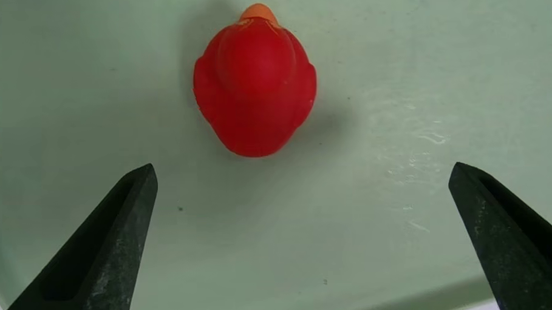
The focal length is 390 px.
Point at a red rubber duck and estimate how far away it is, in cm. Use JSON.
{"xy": [255, 81], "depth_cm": 12.5}
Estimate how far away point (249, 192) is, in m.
0.177
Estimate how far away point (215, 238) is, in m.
0.183
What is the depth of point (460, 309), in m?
0.190
